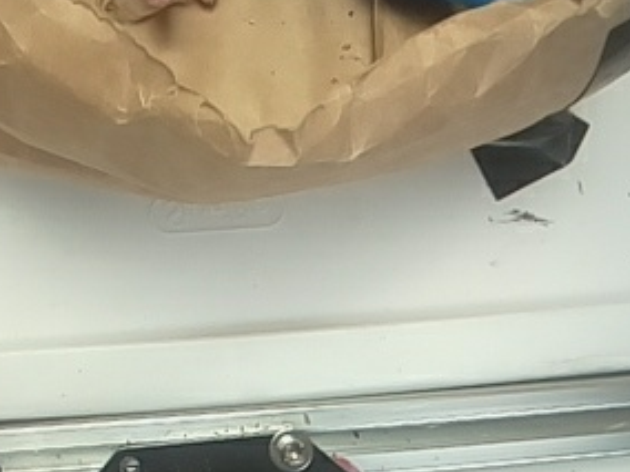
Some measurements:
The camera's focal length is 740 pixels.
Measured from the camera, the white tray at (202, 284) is 302 mm away.
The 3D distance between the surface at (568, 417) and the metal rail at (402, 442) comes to 72 mm.
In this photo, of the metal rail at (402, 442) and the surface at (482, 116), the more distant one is the metal rail at (402, 442).
